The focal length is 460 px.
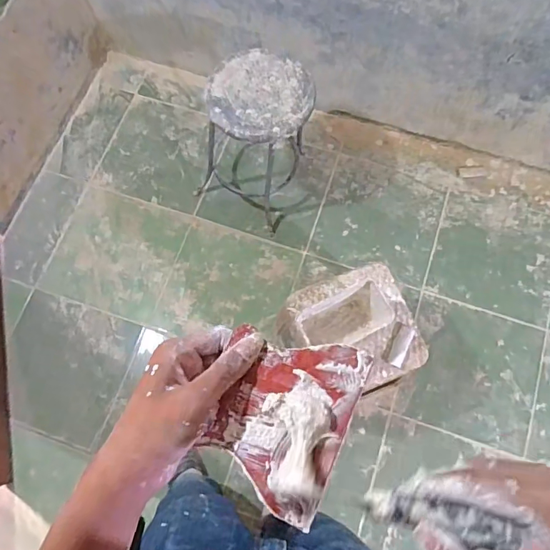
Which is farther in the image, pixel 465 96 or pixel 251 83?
pixel 465 96

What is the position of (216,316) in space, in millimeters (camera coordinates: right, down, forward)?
(-185, 133, 1460)

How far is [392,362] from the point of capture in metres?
1.077

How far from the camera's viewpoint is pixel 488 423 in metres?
1.384

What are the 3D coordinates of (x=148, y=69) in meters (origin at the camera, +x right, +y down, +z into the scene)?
(-0.488, -0.790, 1.766)

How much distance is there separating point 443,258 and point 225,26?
1048mm

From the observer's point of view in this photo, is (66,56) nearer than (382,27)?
No

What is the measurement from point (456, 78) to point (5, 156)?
1.387 m

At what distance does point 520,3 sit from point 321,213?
777 mm

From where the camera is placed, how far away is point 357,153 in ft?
5.450

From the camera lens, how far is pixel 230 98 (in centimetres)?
114.4

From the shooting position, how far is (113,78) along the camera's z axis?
176.1 cm

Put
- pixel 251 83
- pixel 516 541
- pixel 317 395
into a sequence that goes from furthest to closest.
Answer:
pixel 251 83 > pixel 317 395 > pixel 516 541

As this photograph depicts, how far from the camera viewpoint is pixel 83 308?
1.462 m

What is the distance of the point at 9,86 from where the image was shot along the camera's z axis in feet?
4.372

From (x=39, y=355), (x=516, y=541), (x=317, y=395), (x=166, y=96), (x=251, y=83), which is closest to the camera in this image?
(x=516, y=541)

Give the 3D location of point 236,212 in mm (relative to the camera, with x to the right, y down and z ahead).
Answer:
(-129, -211, 1548)

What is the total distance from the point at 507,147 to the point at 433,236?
40.3 cm

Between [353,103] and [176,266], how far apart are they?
836mm

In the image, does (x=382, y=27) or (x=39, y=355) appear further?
(x=39, y=355)

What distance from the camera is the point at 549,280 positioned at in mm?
1520

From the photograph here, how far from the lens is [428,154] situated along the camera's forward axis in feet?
5.409

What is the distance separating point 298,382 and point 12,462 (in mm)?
1328
